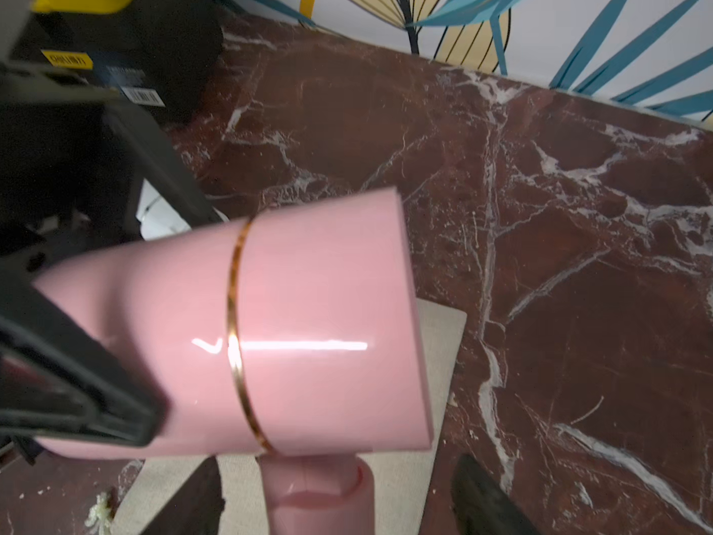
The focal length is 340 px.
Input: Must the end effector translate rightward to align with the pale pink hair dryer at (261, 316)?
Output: no
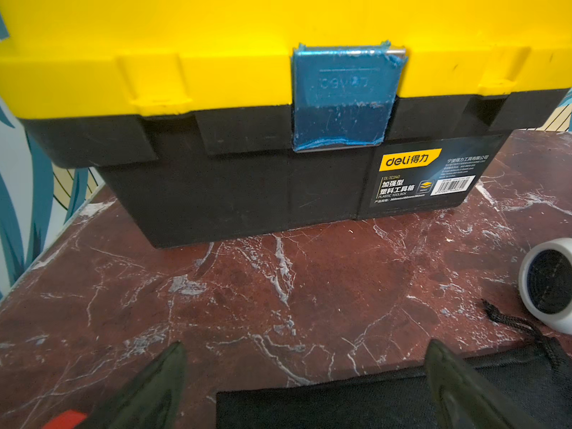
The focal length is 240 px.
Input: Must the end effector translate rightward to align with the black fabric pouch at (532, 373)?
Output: yes
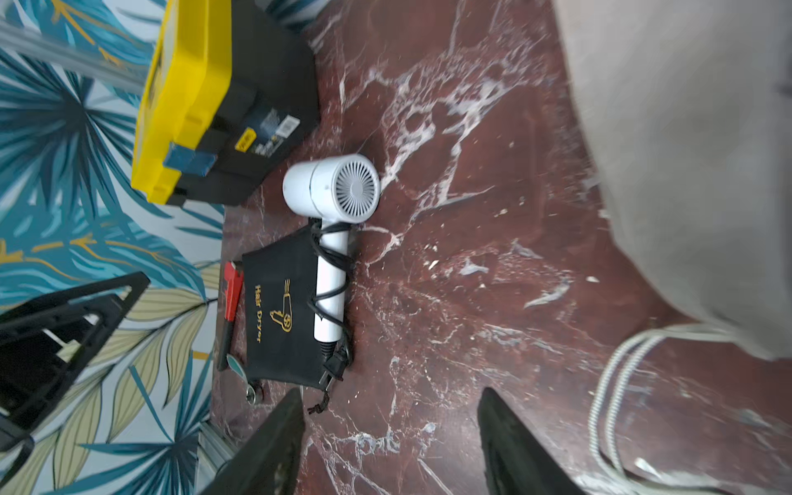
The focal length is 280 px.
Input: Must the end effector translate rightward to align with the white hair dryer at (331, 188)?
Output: no
